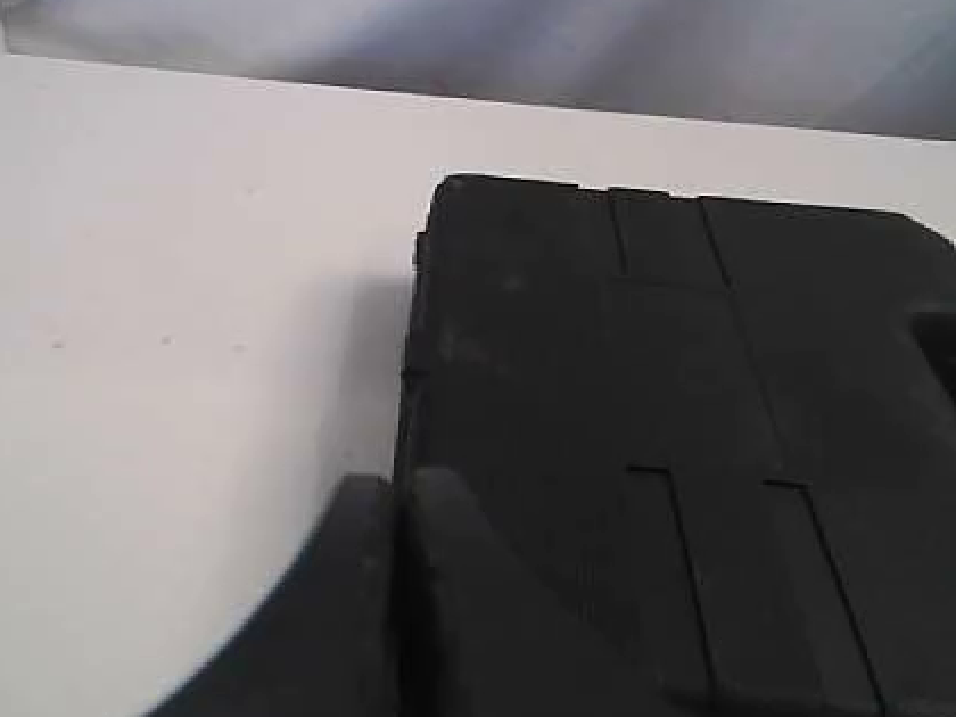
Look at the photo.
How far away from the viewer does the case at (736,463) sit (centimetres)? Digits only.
31.8
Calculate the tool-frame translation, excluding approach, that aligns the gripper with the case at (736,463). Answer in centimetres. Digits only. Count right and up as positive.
9.6, -8.3
